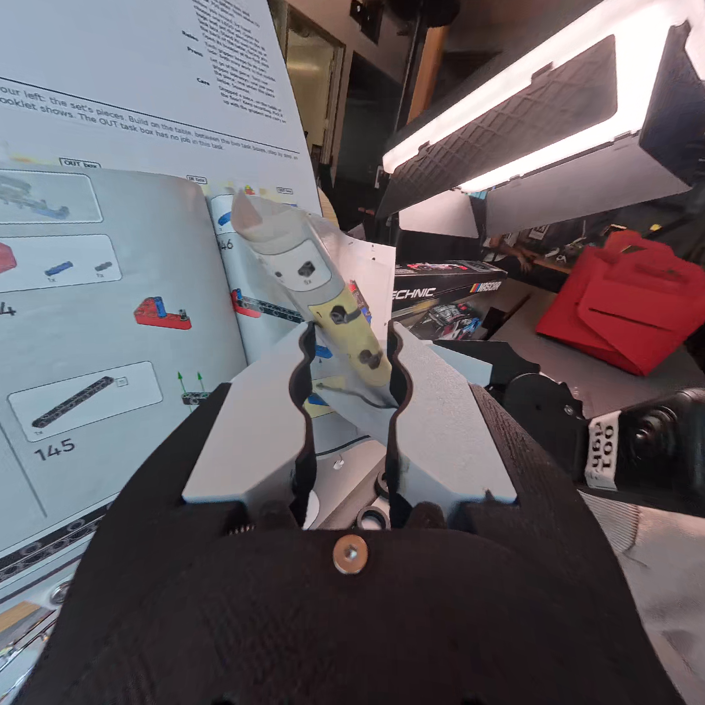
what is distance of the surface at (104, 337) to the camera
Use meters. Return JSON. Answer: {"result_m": 0.151}
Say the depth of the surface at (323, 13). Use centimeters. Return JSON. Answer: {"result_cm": 329.1}
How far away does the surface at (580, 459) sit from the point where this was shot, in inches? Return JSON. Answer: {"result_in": 6.9}
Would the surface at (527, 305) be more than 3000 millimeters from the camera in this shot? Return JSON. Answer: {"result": false}
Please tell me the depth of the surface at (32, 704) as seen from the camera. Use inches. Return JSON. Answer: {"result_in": 1.5}
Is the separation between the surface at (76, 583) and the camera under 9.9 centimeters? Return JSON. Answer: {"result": true}
